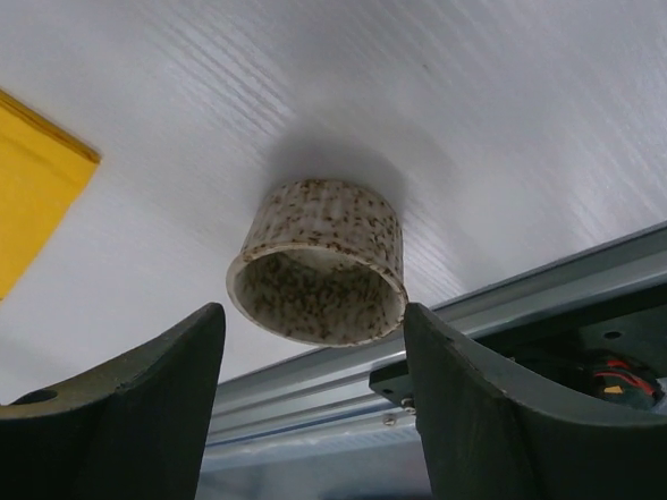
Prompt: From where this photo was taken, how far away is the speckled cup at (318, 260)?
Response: 20.8 centimeters

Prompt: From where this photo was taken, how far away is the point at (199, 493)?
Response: 71.6 centimeters

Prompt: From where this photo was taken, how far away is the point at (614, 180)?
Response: 16.1 centimeters

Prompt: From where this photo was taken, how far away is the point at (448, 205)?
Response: 18.1 centimeters

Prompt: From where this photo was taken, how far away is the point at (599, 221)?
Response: 17.7 centimeters

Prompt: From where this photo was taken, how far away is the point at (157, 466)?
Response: 8.7 centimeters

